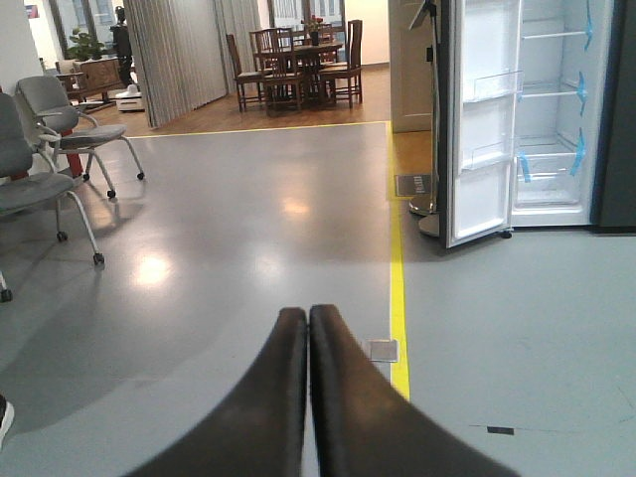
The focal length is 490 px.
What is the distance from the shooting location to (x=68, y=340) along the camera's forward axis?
188.1cm

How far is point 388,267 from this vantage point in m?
2.138

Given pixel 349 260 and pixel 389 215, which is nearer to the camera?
pixel 349 260

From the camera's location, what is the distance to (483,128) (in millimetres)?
2027

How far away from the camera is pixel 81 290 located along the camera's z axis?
2255 mm

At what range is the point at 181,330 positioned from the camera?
6.101 feet

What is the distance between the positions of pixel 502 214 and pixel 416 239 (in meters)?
0.400

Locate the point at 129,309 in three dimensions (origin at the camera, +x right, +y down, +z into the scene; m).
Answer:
(-0.733, 0.378, 2.051)

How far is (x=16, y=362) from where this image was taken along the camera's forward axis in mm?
1783

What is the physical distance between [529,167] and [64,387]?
6.901ft

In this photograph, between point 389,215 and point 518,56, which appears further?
point 389,215

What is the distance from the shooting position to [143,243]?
8.902 ft

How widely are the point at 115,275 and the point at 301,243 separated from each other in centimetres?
91.0

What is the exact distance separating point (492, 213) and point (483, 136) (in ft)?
1.232

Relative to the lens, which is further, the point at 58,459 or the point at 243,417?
the point at 58,459

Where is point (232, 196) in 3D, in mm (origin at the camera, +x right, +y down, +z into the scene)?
(-508, -153, 3357)

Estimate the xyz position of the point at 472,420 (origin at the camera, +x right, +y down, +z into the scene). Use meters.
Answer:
(0.437, 0.532, 1.302)

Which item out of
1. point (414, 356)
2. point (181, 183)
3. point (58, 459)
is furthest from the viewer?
point (181, 183)

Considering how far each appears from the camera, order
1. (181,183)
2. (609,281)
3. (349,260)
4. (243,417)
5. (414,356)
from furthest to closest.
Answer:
(181,183) → (349,260) → (609,281) → (414,356) → (243,417)

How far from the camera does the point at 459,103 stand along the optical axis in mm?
1907

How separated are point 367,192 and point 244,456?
3084mm

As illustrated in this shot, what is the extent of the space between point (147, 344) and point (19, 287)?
0.969 metres

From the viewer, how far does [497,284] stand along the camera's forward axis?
191.4 cm
